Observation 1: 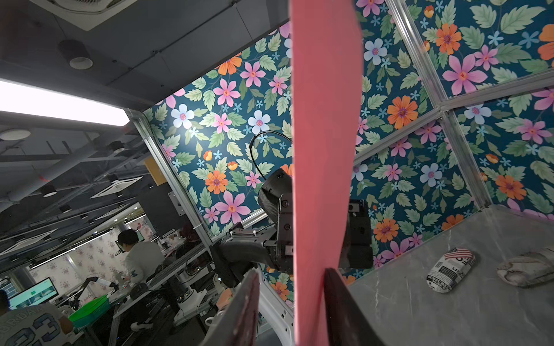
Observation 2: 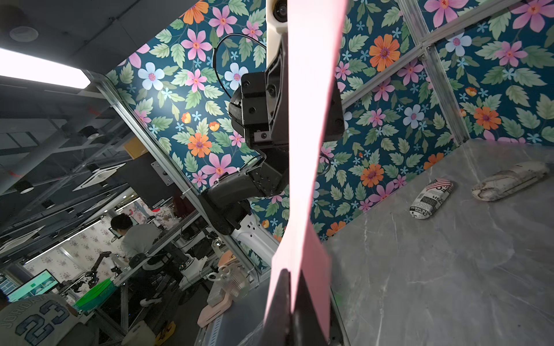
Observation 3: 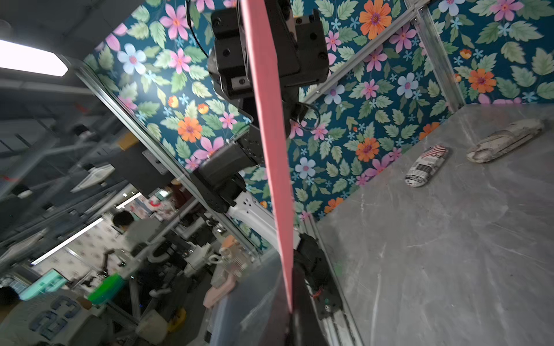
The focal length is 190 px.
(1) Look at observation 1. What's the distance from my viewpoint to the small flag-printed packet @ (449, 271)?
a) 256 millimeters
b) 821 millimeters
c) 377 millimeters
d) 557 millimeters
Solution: d
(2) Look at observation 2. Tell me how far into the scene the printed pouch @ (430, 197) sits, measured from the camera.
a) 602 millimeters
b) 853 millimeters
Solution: a
